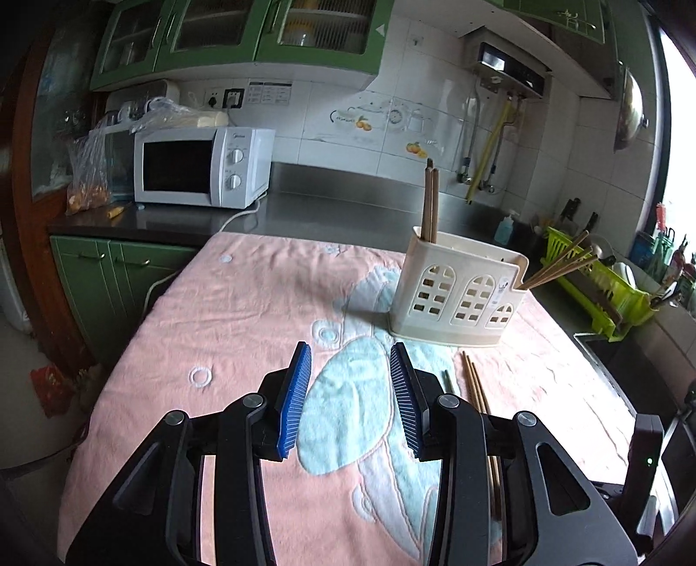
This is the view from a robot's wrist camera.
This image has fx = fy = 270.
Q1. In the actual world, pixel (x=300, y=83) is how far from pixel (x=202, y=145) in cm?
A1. That's roughly 50.3cm.

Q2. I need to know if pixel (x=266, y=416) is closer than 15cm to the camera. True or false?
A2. True

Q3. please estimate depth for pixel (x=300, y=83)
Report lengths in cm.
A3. I'd say 83.6cm.

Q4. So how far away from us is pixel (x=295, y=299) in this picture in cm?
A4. It's 40.2cm away.

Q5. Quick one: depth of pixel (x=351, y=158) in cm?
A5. It's about 102.6cm away.

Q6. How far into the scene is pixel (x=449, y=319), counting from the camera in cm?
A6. Estimated at 35.4cm.

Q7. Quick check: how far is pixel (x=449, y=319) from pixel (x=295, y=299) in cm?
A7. Approximately 22.7cm.

